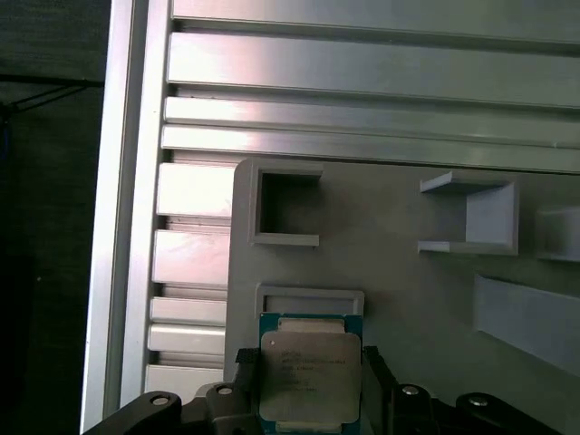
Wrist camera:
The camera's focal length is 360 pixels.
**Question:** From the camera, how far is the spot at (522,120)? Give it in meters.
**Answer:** Somewhere near 0.216 m.

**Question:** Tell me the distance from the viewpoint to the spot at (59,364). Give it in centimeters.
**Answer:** Estimated at 103.7 cm.

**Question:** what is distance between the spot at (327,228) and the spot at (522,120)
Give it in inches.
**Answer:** It comes to 5.4 in.

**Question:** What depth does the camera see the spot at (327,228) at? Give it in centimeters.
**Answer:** 20.6 cm from the camera.

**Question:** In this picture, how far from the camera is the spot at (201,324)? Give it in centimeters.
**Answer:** The spot at (201,324) sits about 21.3 cm away.

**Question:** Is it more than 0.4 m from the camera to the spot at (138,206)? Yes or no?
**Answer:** No

